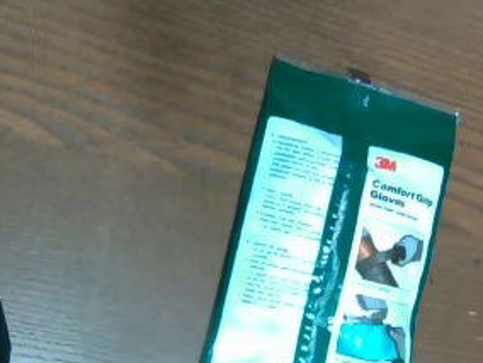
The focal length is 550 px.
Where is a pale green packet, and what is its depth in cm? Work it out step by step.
Pixel: (325, 273)
Edge pixels: (231, 247), (420, 289)
Size in pixels = sqrt((420 - 231)^2 + (289 - 247)^2) = 194 px
True size: about 12.9 cm
Depth = focal length * true size / size in pixels = 550 * 12.9 / 194 = 36.6 cm
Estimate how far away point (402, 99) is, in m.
0.394
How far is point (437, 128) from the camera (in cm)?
39.6
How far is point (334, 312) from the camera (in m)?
0.349
